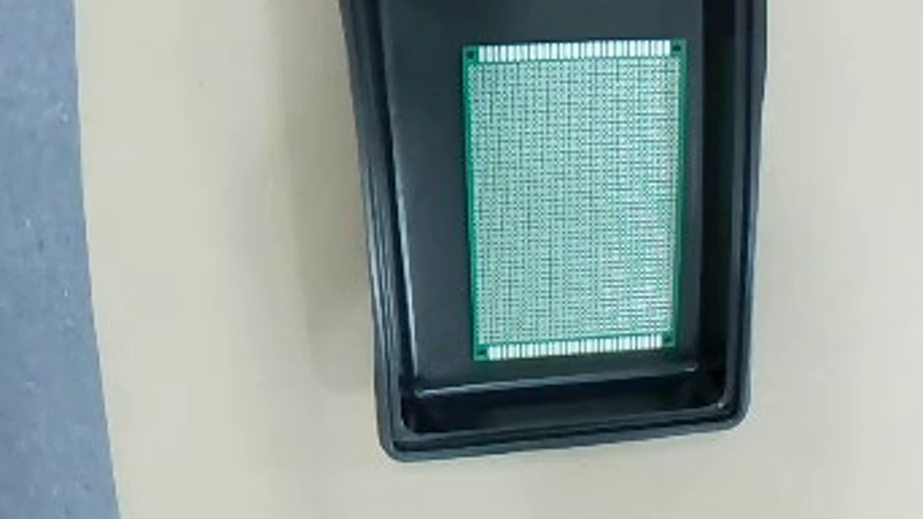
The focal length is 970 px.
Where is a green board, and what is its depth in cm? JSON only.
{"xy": [574, 127], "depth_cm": 33.8}
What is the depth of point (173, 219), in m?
0.353
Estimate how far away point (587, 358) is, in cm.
37.3
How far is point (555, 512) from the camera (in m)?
0.404
